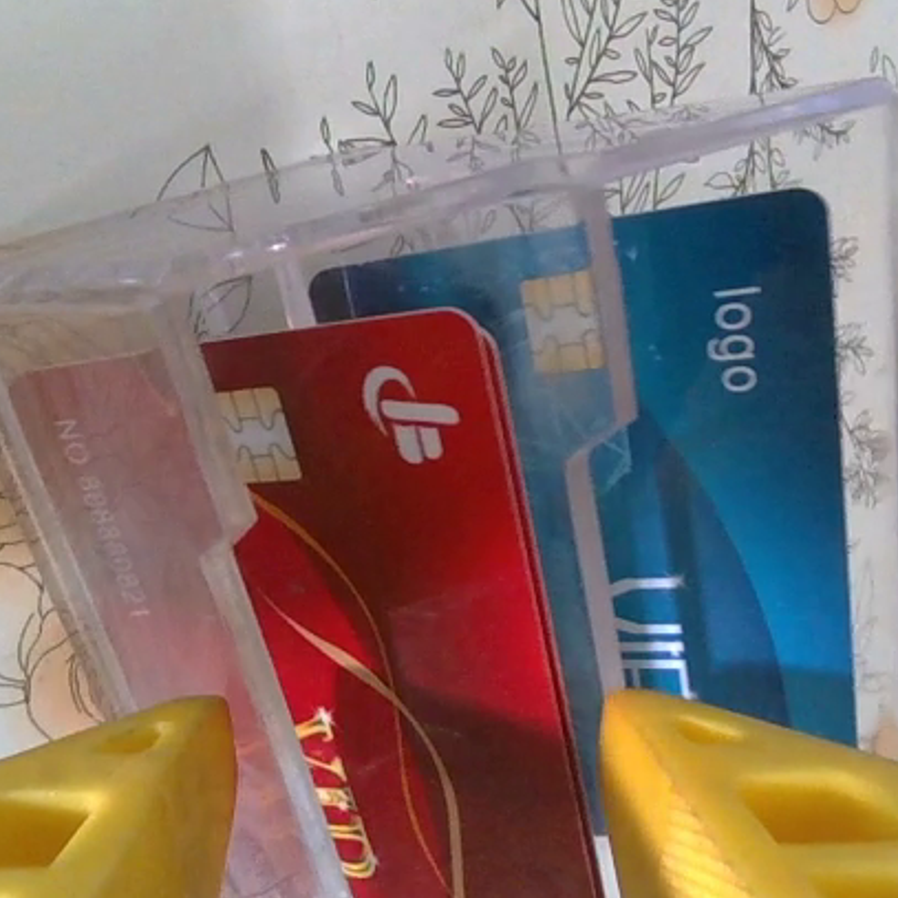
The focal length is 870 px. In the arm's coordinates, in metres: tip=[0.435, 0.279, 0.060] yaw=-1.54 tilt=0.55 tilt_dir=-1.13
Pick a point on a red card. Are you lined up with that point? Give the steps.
Red card: at (389, 557)
Where the gripper would land: (419, 731)
Offset right in the image ≈ -0.002 m
Offset up in the image ≈ 0.021 m
Image right, in the arm's axes = (cos(yaw), sin(yaw)) = (cos(-1.54), sin(-1.54)) = (0.031, -1.000)
Image up, in the arm's axes = (-sin(yaw), cos(yaw)) = (1.000, 0.031)
Move = offset right × image right + offset up × image up = -0.002 × (0.031, -1.000) + 0.021 × (1.000, 0.031) = (0.021, 0.003) m
New position = tip + move = (0.435, 0.279) + (0.021, 0.003) = (0.456, 0.282) m
Length of the move = √(0.021² + 0.003²) = 0.021 m
Lined up (within 0.02 m)? 0.021 ≥ 0.02, so no
